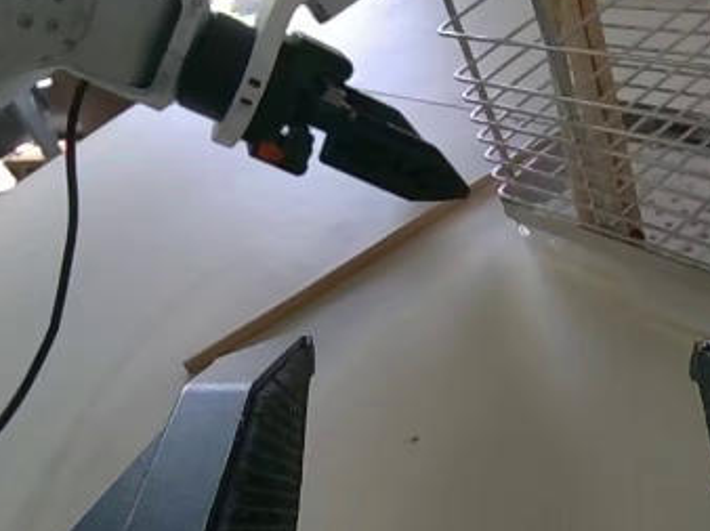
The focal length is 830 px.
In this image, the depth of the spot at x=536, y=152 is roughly 39 centimeters.
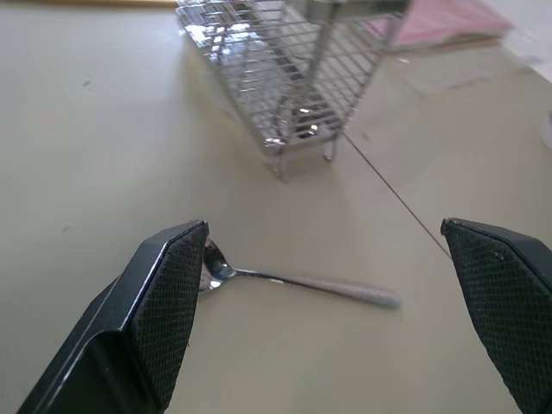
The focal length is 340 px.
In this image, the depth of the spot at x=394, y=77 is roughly 44 centimeters.
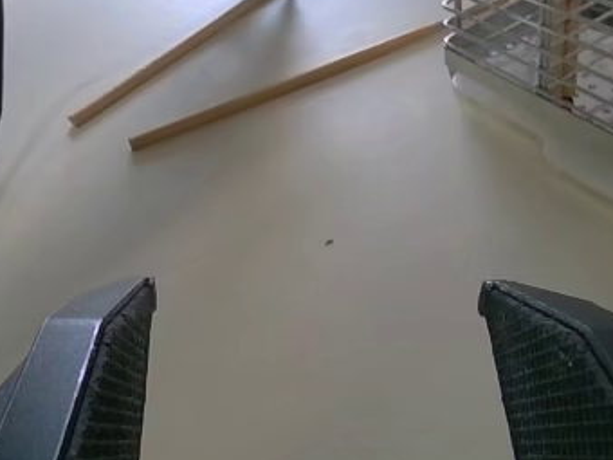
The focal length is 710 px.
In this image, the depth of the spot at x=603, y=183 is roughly 31 centimeters.
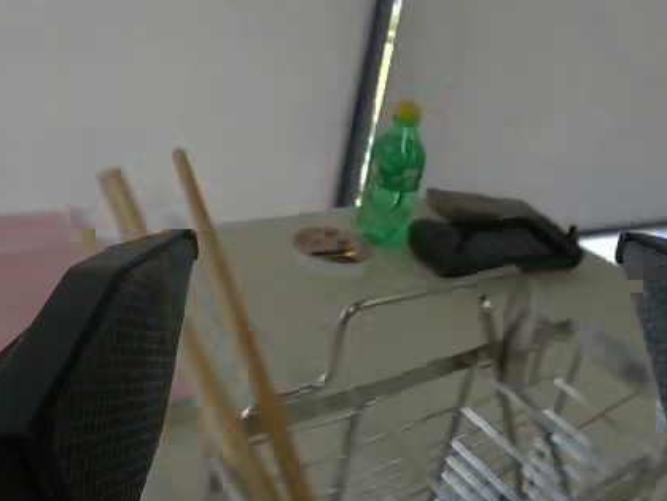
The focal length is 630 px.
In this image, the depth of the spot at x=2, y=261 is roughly 51 centimeters.
